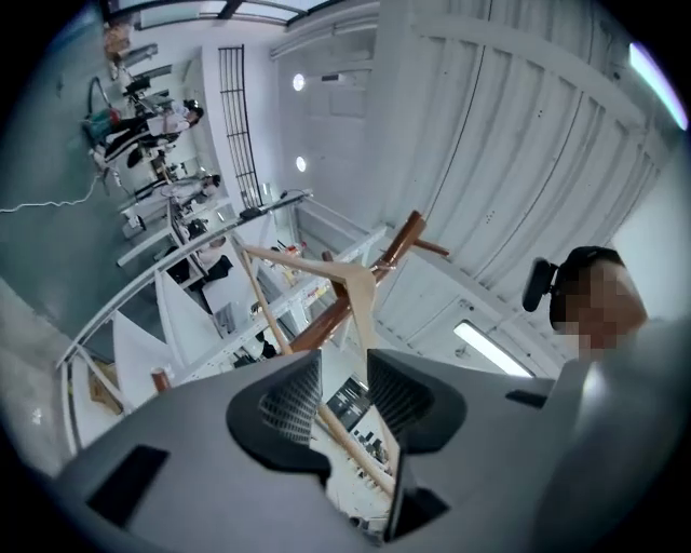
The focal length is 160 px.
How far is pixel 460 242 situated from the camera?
53.92 inches

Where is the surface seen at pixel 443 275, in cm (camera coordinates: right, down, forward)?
(98.3, 2.0, 147.8)

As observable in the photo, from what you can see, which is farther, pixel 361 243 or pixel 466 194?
pixel 466 194

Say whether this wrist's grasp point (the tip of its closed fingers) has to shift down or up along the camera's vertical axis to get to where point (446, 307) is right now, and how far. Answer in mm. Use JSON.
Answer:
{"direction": "down", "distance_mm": 375}

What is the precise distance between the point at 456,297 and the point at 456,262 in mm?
468

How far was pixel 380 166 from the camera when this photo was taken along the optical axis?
151.5cm

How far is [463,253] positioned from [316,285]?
1535mm

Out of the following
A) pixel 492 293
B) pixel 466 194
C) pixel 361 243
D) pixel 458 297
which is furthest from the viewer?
pixel 458 297

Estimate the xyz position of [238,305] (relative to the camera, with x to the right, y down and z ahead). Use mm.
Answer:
(-760, 223, 1034)

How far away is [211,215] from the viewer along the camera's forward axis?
4201mm

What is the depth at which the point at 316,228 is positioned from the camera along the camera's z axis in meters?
0.984

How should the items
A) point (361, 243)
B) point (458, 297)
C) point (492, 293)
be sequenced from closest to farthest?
1. point (361, 243)
2. point (492, 293)
3. point (458, 297)

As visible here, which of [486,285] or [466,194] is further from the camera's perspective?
[486,285]

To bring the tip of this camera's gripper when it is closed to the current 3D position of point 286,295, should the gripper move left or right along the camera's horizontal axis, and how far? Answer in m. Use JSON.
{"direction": "left", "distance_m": 0.195}

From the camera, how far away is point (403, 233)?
0.268 meters

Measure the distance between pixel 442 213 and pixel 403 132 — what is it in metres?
0.829

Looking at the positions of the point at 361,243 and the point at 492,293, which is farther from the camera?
the point at 492,293

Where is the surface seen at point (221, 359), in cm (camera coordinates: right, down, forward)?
(-35.8, 24.9, 37.7)

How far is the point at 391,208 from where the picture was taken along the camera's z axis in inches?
67.78

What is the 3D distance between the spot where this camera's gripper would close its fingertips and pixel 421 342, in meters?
3.101

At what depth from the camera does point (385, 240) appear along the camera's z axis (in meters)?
1.744

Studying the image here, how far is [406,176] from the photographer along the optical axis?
138.6cm

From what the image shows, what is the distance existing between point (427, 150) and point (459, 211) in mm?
603

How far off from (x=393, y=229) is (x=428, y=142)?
37.97 inches

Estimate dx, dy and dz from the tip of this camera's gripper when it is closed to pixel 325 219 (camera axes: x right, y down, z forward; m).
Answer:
(-0.115, -0.359, 0.777)

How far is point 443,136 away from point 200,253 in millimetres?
3084

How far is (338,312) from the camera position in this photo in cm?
21.9
